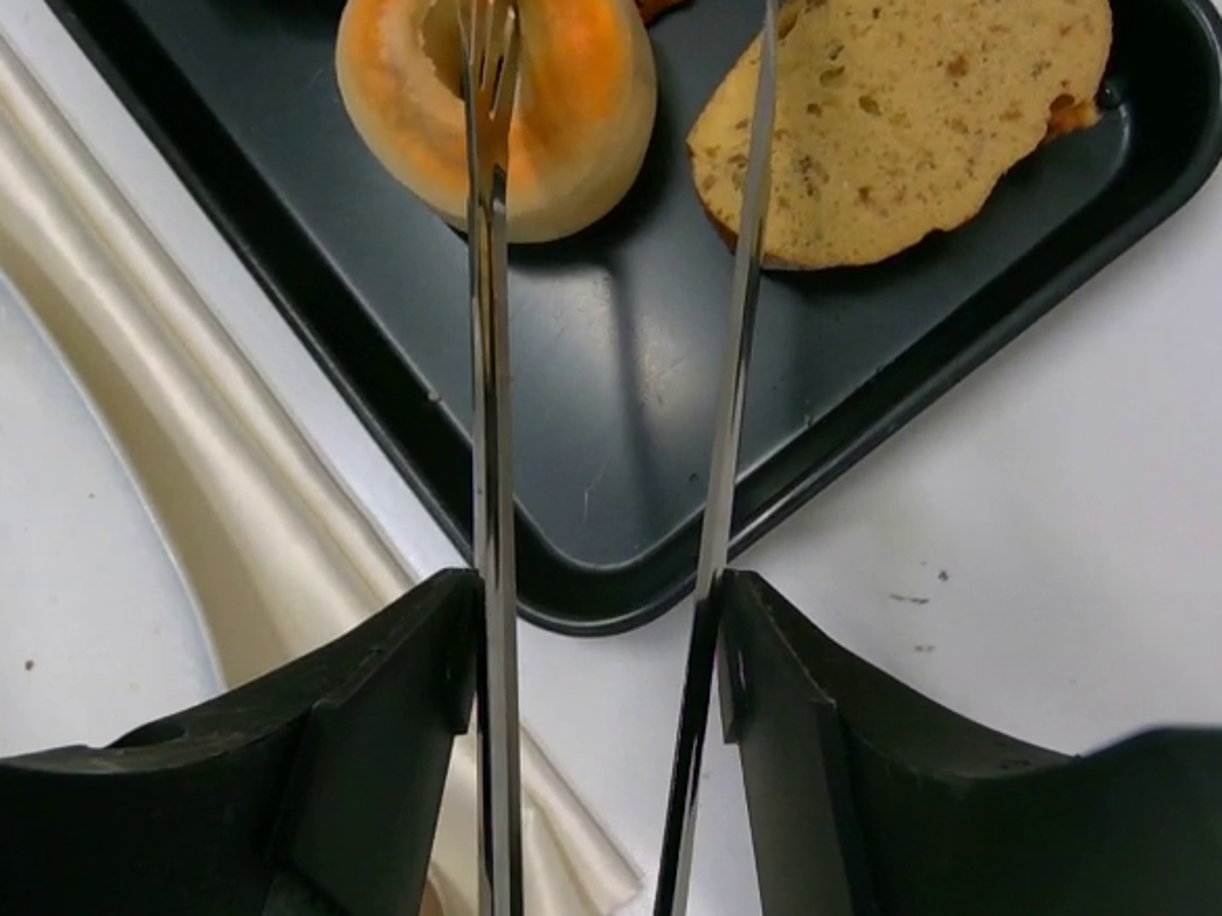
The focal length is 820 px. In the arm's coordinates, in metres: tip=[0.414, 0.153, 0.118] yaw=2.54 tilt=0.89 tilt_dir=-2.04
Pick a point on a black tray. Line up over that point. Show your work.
Black tray: at (223, 71)
Spot straight below the gripper: (662, 552)
Gap right in the picture: about -0.151 m
Gap up in the picture: about 0.160 m
Picture right, in the arm's axes = (cos(yaw), sin(yaw)) = (cos(2.54), sin(2.54)) = (-0.824, 0.566)
Picture up, in the arm's axes = (-sin(yaw), cos(yaw)) = (-0.566, -0.824)
Move = gap right * picture right + gap up * picture up = -0.151 * (-0.824, 0.566) + 0.160 * (-0.566, -0.824) = (0.034, -0.217) m
Goal = tip + move = (0.414, 0.153) + (0.034, -0.217) = (0.448, -0.064) m
Distance to move = sqrt(0.034^2 + (-0.217)^2) = 0.220 m
Lined up before the move (within 0.02 m)? 0.220 >= 0.02, so no
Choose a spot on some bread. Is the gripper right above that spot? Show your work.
Bread: at (912, 92)
Spot straight below the gripper: (662, 552)
Gap right in the picture: about 0.068 m
Gap up in the picture: about 0.122 m
Picture right, in the arm's axes = (cos(yaw), sin(yaw)) = (cos(2.54), sin(2.54)) = (-0.824, 0.566)
Picture up, in the arm's axes = (-sin(yaw), cos(yaw)) = (-0.566, -0.824)
Move = gap right * picture right + gap up * picture up = 0.068 * (-0.824, 0.566) + 0.122 * (-0.566, -0.824) = (-0.125, -0.062) m
Goal = tip + move = (0.414, 0.153) + (-0.125, -0.062) = (0.289, 0.091) m
Distance to move = sqrt((-0.125)^2 + (-0.062)^2) = 0.140 m
Lined up (within 0.02 m)? 0.140 >= 0.02, so no
